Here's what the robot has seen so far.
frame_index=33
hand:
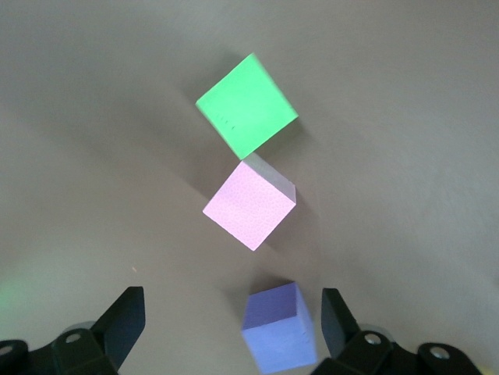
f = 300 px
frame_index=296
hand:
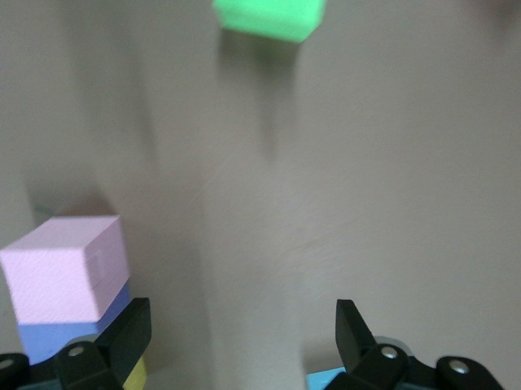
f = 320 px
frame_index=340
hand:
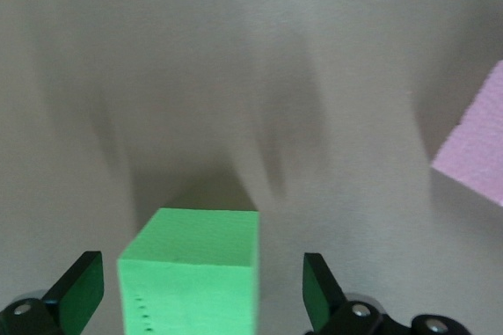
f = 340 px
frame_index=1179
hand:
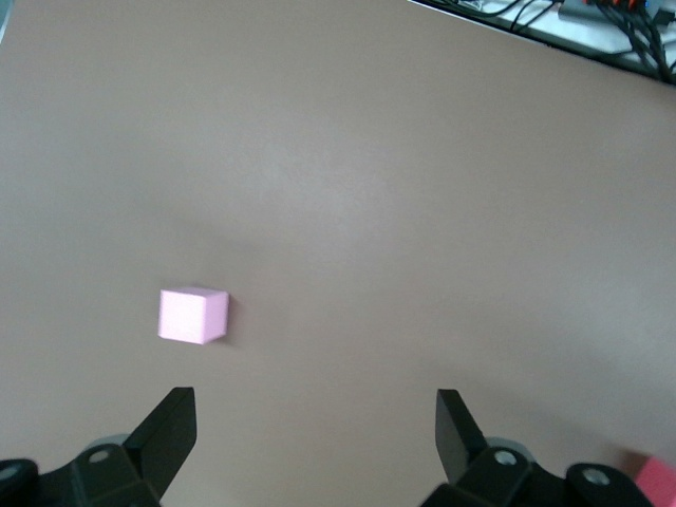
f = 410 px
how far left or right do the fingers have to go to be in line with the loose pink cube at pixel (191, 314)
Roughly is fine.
My estimate is 18 cm left.
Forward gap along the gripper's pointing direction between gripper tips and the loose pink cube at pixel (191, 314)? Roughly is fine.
Estimated 34 cm.
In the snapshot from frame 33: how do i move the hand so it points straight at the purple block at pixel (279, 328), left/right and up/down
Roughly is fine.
4 cm right and 8 cm down in the gripper's own frame.
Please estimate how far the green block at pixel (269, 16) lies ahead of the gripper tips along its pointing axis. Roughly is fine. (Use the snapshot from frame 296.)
Around 3 cm to go.
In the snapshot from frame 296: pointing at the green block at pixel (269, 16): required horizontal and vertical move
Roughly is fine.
Slide 1 cm right and 16 cm up.
